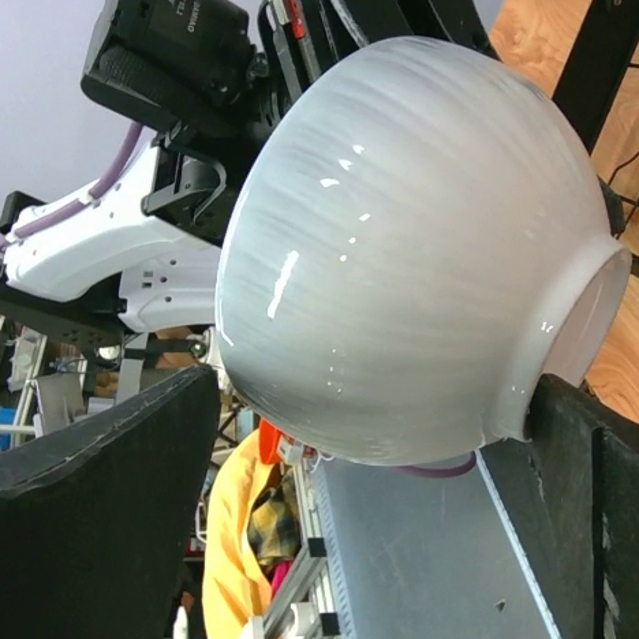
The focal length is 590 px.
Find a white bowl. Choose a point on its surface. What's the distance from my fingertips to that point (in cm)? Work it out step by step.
Where the fingertips would meet: pixel (372, 379), depth ≈ 14.9 cm
White bowl: pixel (428, 264), depth ≈ 11.8 cm
Ahead = object depth - fingertip depth = 11.8 - 14.9 = -3.1 cm
Right of the fingertips ≈ 1.2 cm
Down from the fingertips ≈ -2.7 cm
Distance = √(ahead² + right² + down²) = √((-3.1)² + 1.2² + (-2.7)²) = 4.3 cm
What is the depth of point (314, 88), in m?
0.129
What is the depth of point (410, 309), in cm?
11.9
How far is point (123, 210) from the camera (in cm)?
36.1
